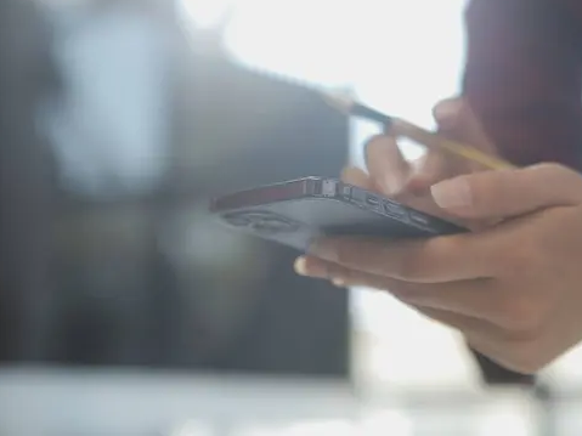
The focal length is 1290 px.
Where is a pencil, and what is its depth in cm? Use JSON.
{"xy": [416, 132], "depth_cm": 64.3}
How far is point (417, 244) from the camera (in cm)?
56.6
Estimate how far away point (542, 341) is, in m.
0.586
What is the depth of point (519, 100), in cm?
67.4
